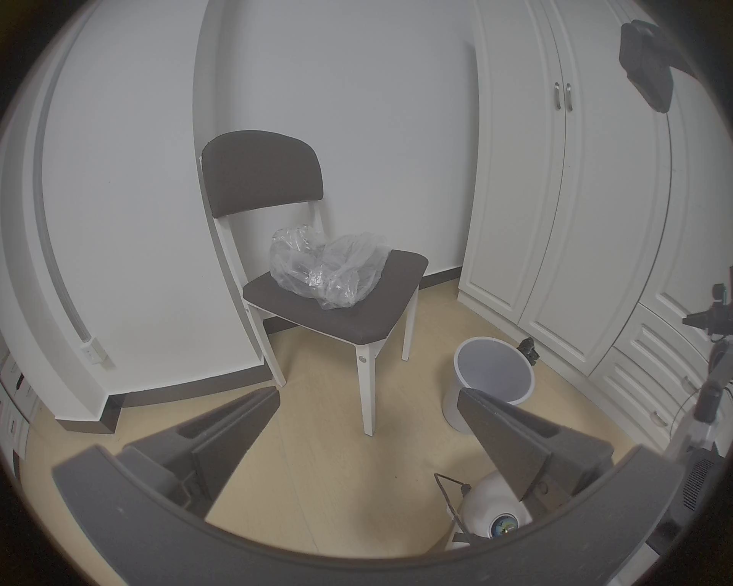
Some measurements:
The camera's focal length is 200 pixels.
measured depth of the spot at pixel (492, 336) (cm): 87
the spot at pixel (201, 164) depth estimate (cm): 29
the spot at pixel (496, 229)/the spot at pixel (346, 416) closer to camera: spot at pixel (346, 416)
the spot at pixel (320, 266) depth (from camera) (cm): 31
